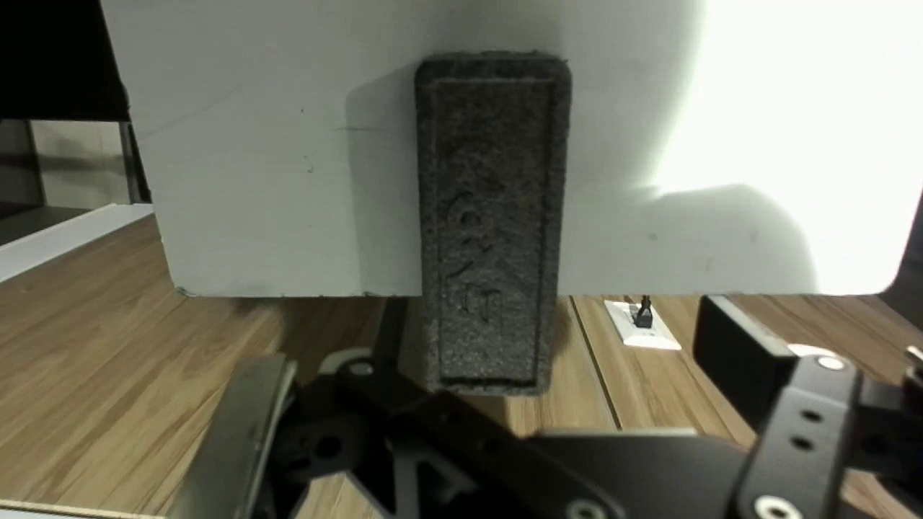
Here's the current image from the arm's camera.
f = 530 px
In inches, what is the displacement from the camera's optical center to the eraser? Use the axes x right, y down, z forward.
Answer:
(0.4, -0.5, 6.6)
